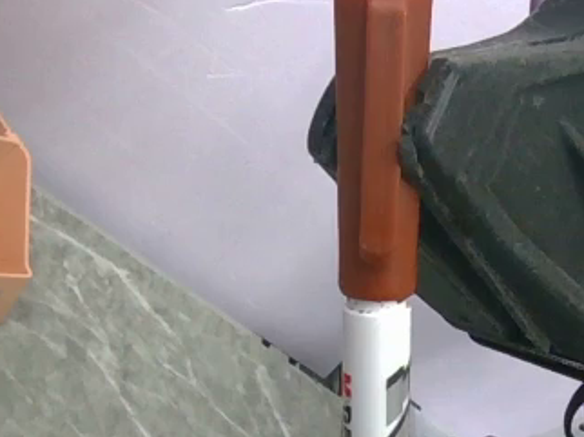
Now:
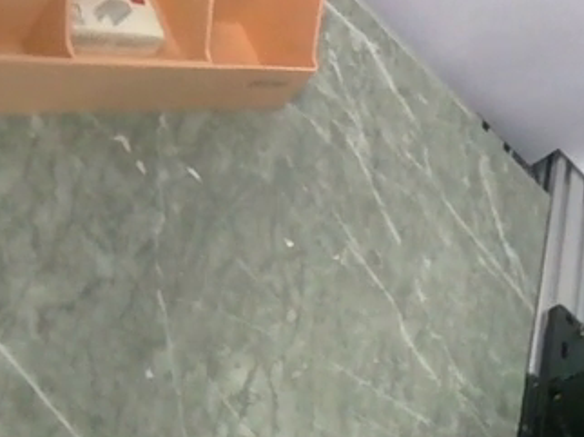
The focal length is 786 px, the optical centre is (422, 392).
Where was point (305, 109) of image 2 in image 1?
[34, 326]
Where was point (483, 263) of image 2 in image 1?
out of view
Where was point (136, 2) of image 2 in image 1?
out of view
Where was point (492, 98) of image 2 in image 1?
[269, 317]
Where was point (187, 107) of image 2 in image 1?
out of view
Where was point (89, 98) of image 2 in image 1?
out of view
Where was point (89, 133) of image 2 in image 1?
out of view
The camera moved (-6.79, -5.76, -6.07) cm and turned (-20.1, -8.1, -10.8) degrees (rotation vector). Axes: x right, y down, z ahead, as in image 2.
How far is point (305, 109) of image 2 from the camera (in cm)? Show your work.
In image 1: (34, 326)
Lens distortion: small
With the camera's turn undone = (34, 326) rotated by (20.1, 8.1, 10.8) degrees = (177, -27)
Parallax in y = -27 - 109 = -136 px
Pixels from centre = -27 - 392 = -419 px
Depth = (focal length * move down - pixels from centre * move ahead) / parallax = (786 * (-5.76) - (-419) * (-6.07)) / (-136) = (-4527.36 - 2543.33) / (-136) = -7070.69 / (-136) = 52.0 cm
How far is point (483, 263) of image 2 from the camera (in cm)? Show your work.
In image 1: out of view, so can't triangulate
Estimated depth ~ 60.6 cm
